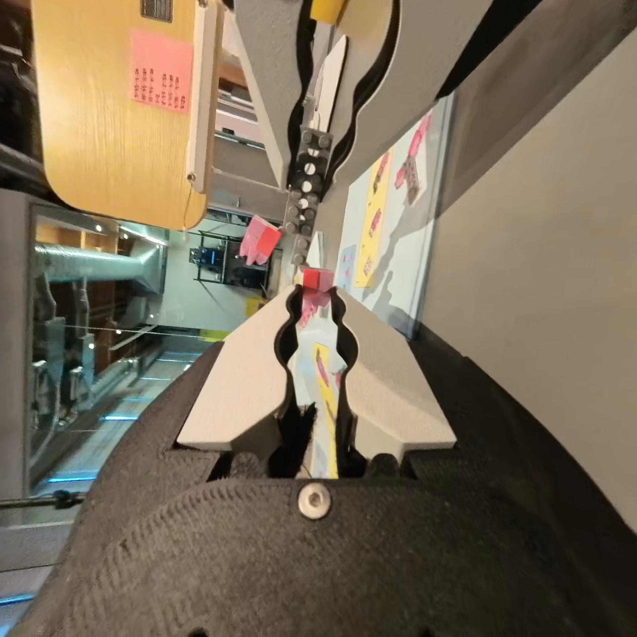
Q: What's the depth to pixel column 495, row 157? Report lengths in centimetres. Digits only.
A: 10.6
Q: Depth check: is pixel column 114, row 6 in front of pixel column 344, row 235 from the camera's point of view?
A: No.
Q: Let me know the depth of pixel column 524, row 385. Report lengths in centimetres. Digits only.
A: 8.6
Q: between pixel column 252, row 40 and pixel column 11, row 582 which is further from camera
A: pixel column 11, row 582
Q: Estimate the camera's range to pixel column 242, row 2. Report lengths in centimetres. Digits only.
A: 7.2
